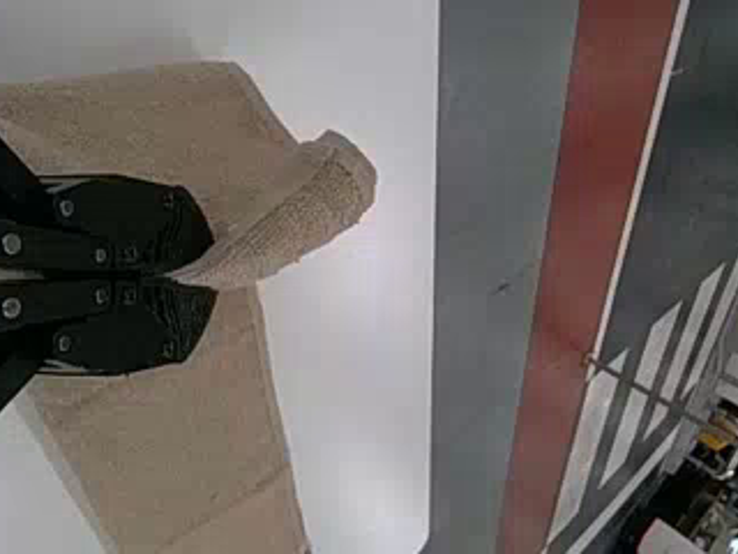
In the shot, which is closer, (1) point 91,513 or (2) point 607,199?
(1) point 91,513

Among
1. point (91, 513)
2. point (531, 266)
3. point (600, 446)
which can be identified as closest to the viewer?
point (91, 513)

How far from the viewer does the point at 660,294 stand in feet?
12.501

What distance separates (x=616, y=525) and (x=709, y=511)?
8.685ft

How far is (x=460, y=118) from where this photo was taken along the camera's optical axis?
66.29 inches

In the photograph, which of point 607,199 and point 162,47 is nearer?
point 162,47

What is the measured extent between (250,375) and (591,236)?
102.44 inches

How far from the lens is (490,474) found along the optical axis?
3121 mm

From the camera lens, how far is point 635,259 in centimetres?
319.7

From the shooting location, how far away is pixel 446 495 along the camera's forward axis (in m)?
2.844

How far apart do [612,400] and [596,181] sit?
7.784ft

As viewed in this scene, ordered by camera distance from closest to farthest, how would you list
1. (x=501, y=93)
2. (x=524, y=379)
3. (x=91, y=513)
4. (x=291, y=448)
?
(x=91, y=513) → (x=291, y=448) → (x=501, y=93) → (x=524, y=379)

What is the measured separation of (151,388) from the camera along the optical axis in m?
0.390

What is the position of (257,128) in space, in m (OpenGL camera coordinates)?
(-0.077, 0.102, -0.345)

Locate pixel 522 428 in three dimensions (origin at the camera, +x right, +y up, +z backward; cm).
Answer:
(98.2, -96.7, -316.1)

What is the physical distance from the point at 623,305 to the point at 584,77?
1928 millimetres

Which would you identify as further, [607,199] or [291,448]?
[607,199]

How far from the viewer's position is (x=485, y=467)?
3.041m

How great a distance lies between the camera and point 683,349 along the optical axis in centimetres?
491.7

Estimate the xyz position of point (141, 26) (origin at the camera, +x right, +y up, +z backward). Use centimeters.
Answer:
(-13.2, 14.6, -29.2)

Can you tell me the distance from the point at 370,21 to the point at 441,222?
1.480 m

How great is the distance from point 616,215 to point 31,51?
117.10 inches

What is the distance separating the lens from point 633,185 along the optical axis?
2748 mm
